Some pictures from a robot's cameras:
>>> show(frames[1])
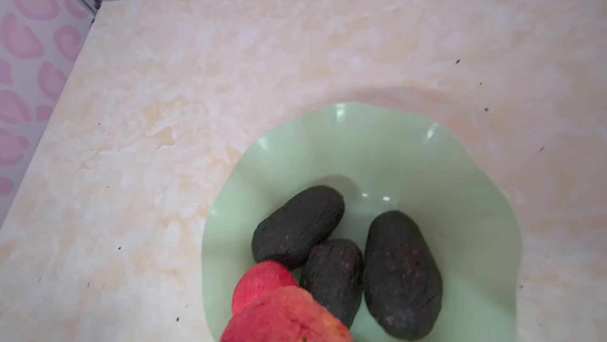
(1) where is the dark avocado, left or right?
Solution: right
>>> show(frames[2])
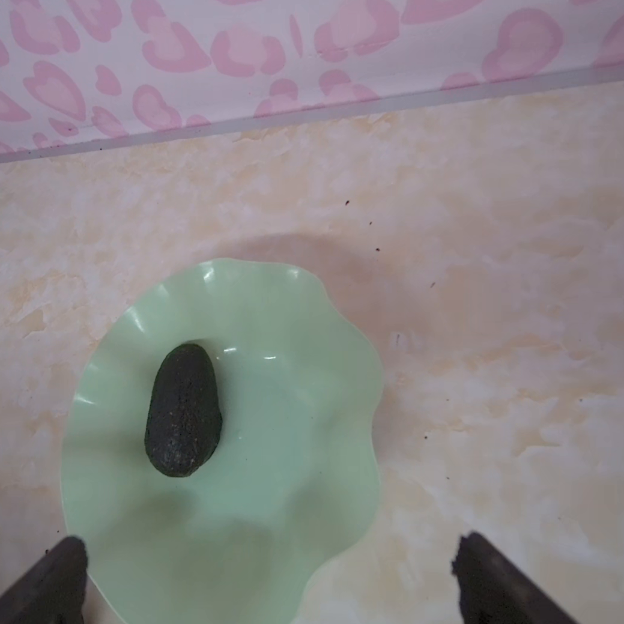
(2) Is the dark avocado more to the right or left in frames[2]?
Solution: left
